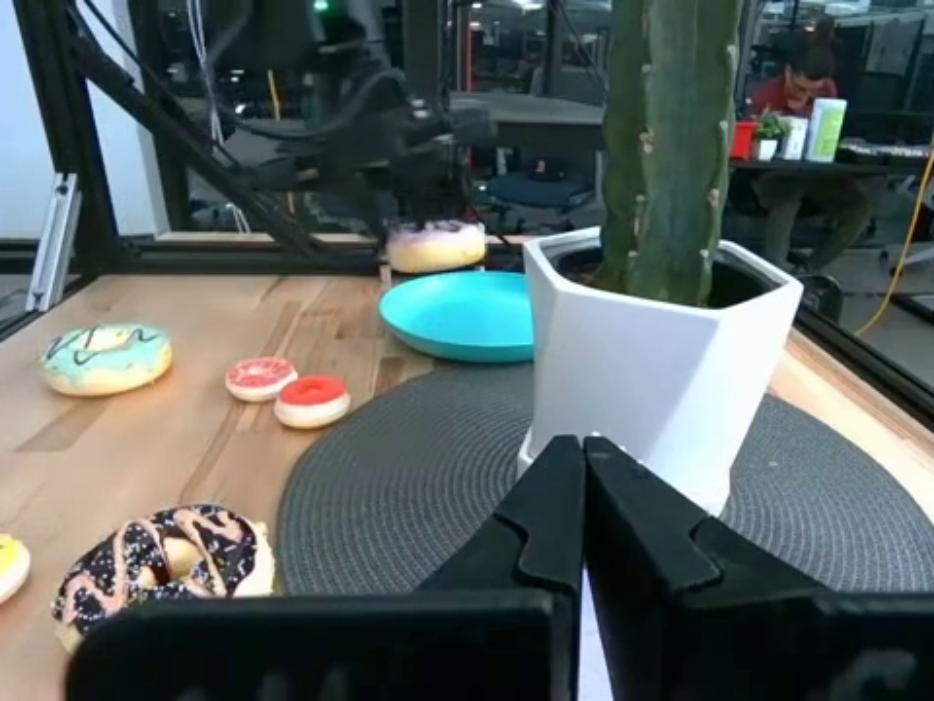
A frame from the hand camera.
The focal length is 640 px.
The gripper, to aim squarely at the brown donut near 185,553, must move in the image down.
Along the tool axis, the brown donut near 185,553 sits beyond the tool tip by 13.8 cm.
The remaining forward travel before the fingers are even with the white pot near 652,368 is 17.8 cm.
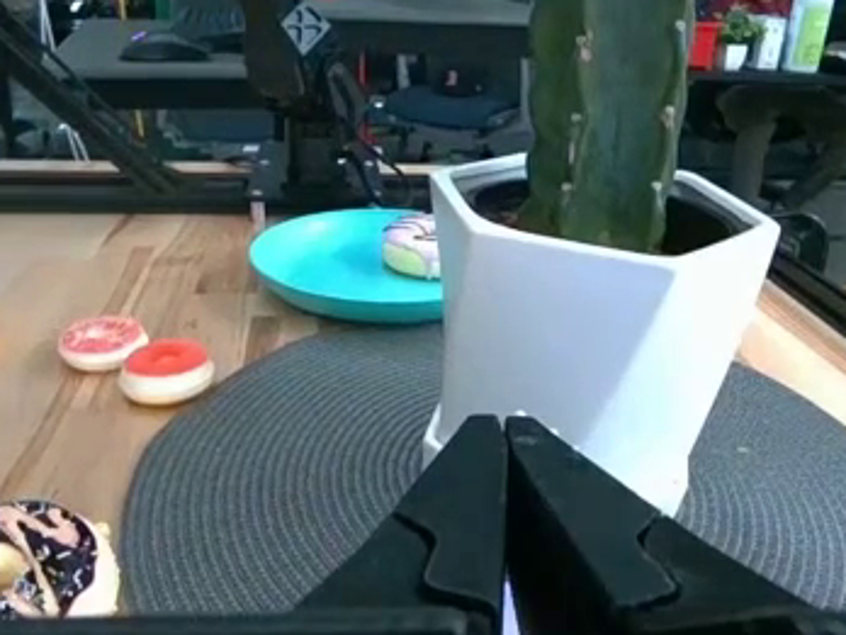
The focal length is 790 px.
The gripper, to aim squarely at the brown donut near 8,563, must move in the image down.
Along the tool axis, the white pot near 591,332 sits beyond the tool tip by 17.8 cm.
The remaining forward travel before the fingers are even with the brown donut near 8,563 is 13.3 cm.
